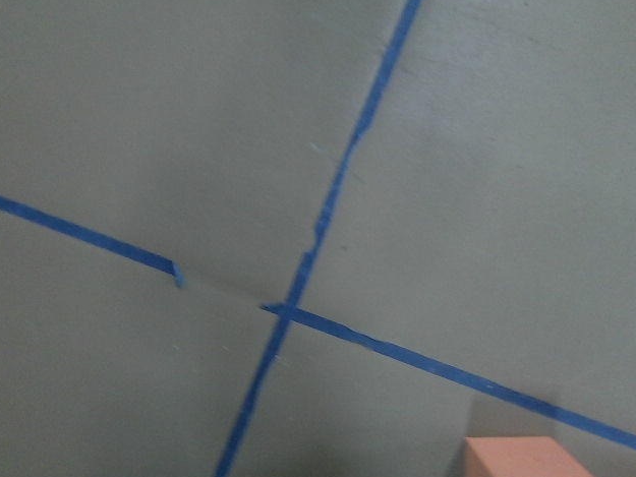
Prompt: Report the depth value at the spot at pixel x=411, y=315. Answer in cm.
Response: 33.4 cm.

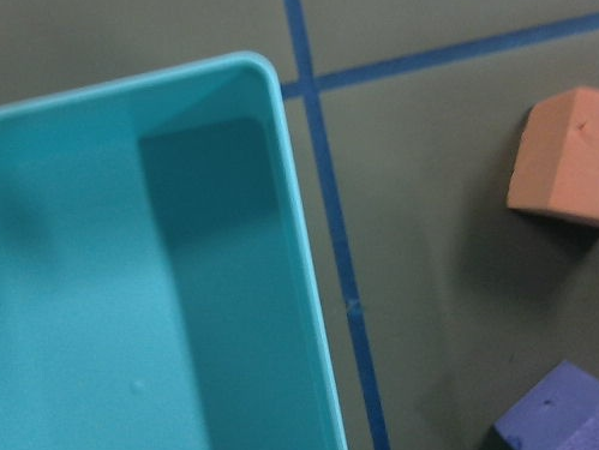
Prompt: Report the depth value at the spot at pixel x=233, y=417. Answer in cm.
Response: 35.0 cm.

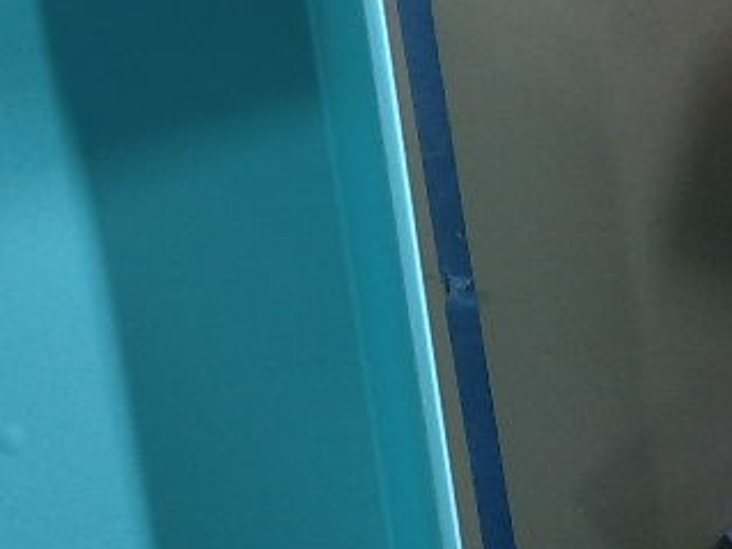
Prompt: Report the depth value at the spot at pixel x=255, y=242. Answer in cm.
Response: 32.0 cm.

